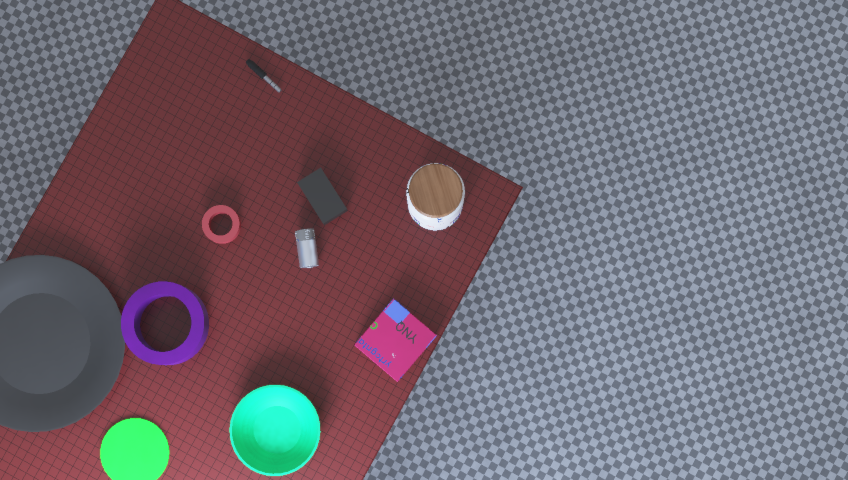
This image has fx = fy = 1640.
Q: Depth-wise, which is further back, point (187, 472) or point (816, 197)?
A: point (816, 197)
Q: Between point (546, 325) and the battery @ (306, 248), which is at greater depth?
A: point (546, 325)
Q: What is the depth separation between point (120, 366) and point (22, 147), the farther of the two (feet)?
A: 2.2 feet
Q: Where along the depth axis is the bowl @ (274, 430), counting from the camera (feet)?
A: 7.2 feet
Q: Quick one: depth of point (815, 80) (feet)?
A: 9.4 feet
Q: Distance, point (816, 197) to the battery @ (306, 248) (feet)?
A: 3.5 feet
